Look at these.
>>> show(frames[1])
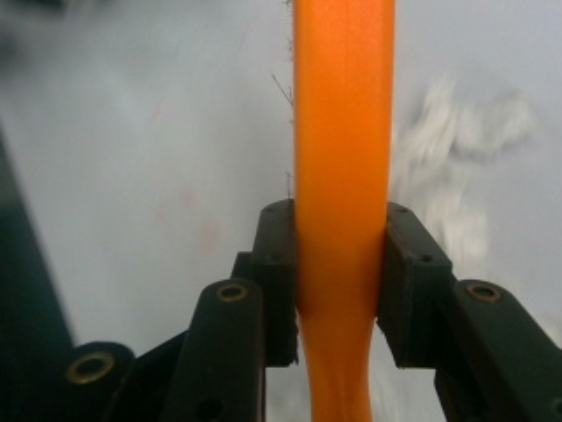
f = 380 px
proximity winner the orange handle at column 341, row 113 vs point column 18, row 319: The orange handle at column 341, row 113
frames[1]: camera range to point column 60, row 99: 314 mm
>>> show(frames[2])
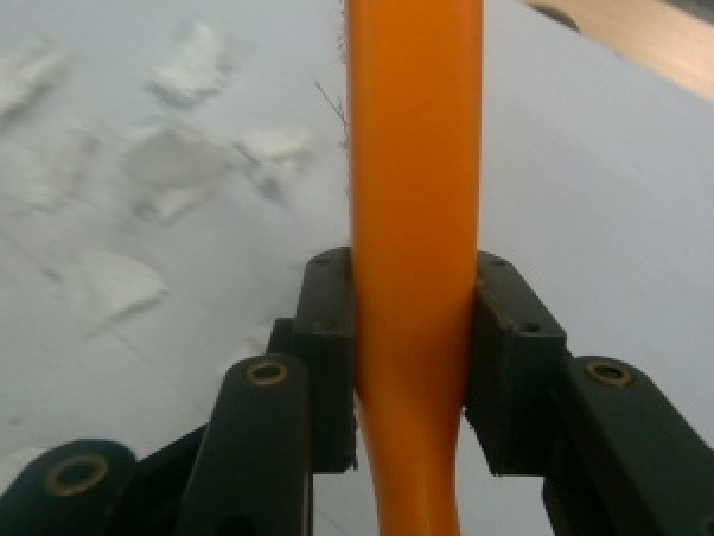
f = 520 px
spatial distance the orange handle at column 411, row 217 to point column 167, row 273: 168 mm
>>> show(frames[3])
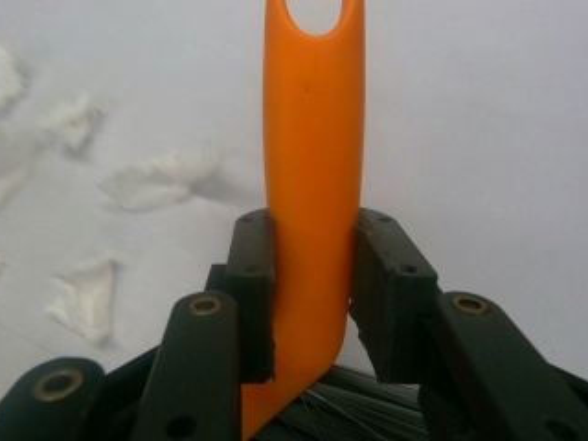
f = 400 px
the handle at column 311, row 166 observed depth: 89 mm
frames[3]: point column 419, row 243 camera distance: 168 mm
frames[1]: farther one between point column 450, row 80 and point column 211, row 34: Point column 211, row 34
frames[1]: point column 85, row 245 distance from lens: 270 mm
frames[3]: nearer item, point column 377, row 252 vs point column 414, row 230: Point column 377, row 252
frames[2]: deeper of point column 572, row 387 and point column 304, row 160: Point column 304, row 160
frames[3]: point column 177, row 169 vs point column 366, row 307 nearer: Point column 366, row 307
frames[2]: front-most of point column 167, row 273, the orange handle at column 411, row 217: The orange handle at column 411, row 217
